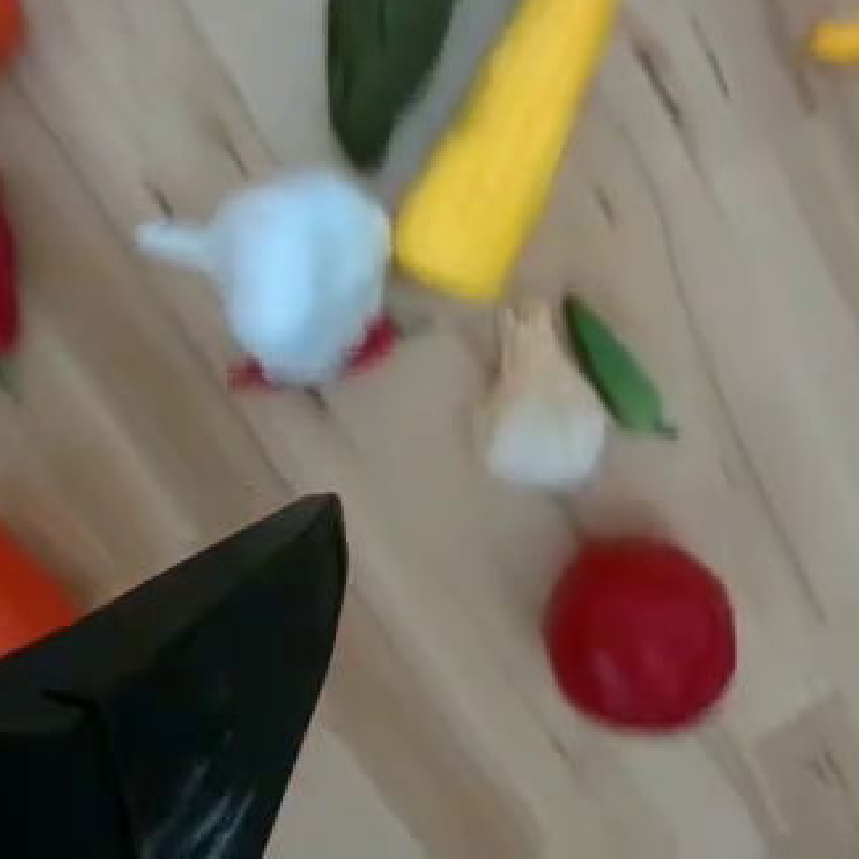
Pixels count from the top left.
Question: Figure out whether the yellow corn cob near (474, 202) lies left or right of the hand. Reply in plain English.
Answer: Should be left.

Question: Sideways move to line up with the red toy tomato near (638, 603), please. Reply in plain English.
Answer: 19 mm right or so.

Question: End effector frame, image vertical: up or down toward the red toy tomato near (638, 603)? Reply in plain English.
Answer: Go down.

